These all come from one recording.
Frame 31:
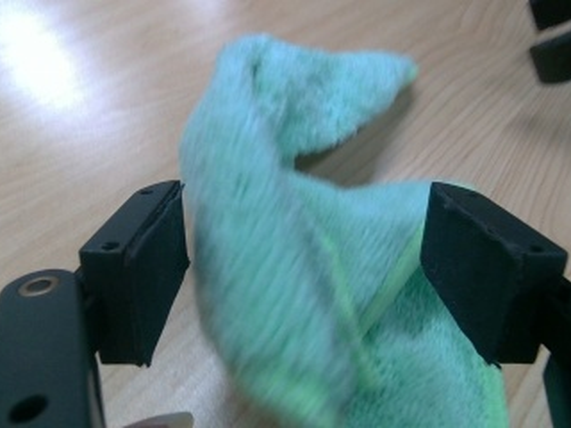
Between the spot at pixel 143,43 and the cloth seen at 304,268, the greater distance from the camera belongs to the spot at pixel 143,43.
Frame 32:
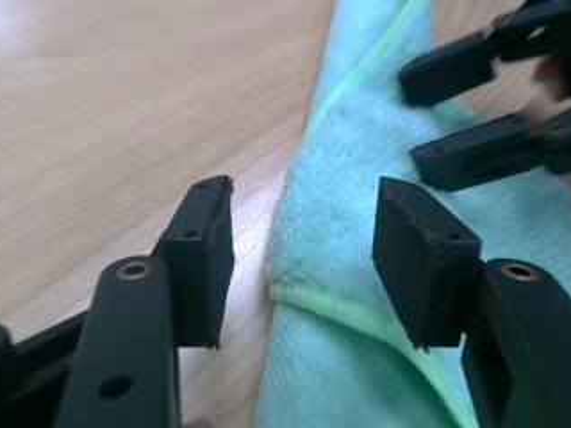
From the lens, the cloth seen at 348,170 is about 16cm away.
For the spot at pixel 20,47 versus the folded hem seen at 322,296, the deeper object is the spot at pixel 20,47.
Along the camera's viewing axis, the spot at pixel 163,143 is 16cm out.
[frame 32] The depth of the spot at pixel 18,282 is 12cm.
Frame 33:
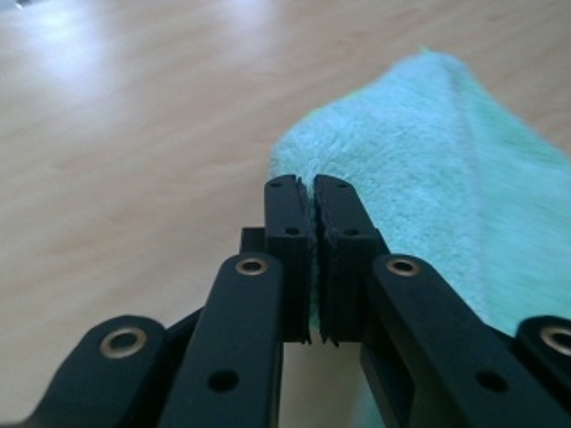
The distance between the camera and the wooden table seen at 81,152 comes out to 22cm.
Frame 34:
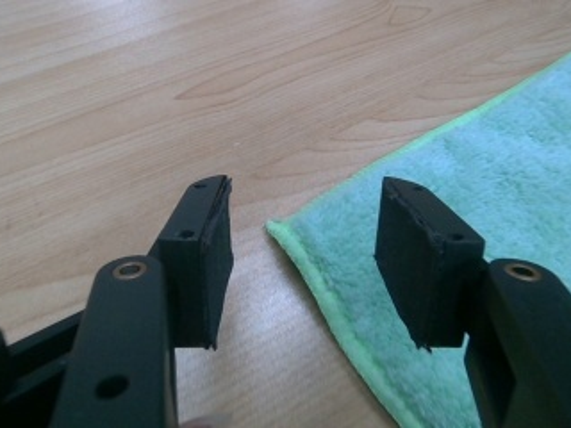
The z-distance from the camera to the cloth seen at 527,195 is 16cm.
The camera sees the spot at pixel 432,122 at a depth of 18cm.
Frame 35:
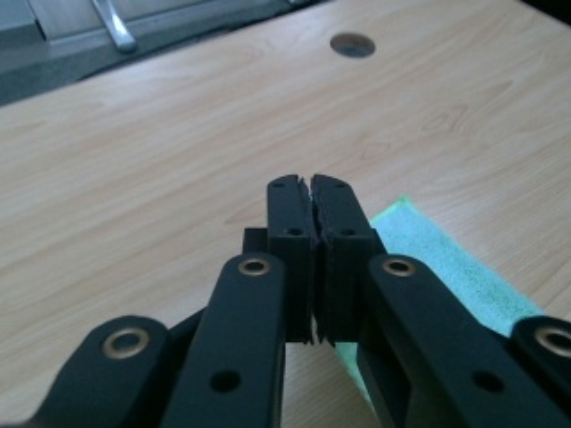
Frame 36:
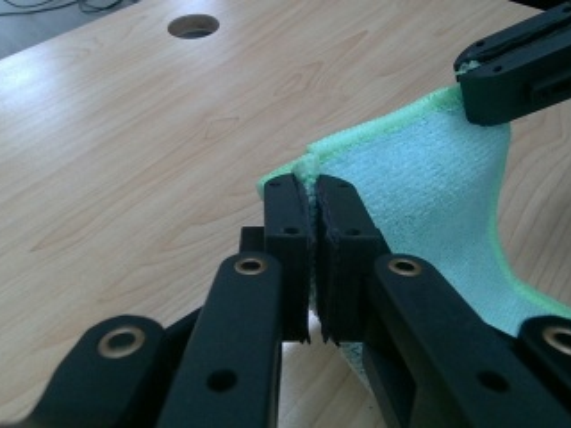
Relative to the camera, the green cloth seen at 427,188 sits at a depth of 12cm.
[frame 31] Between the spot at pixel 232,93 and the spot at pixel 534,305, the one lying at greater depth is the spot at pixel 232,93.
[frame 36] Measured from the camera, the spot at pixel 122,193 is 23cm away.
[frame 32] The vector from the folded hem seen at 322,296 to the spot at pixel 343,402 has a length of 3cm.
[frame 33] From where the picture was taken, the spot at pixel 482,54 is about 30cm away.
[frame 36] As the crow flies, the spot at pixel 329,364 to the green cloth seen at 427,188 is 10cm.
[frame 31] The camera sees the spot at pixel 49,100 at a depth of 24cm.
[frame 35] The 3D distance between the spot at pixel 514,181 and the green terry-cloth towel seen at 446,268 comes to 11cm.
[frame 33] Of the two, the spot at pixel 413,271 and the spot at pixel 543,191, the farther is the spot at pixel 543,191.
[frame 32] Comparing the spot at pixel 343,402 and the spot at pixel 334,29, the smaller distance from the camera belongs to the spot at pixel 343,402.
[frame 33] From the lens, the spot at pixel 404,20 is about 33cm away.
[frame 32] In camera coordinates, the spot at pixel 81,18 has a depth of 19cm.
